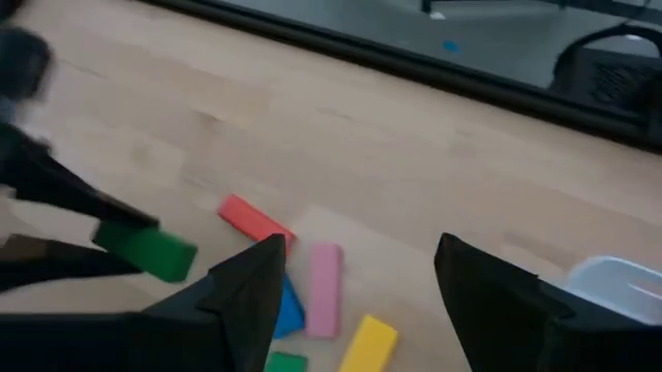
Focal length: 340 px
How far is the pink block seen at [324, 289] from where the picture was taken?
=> 279 millimeters.
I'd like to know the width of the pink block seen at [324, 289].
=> 26 millimeters.
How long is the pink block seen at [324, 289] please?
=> 75 millimeters.
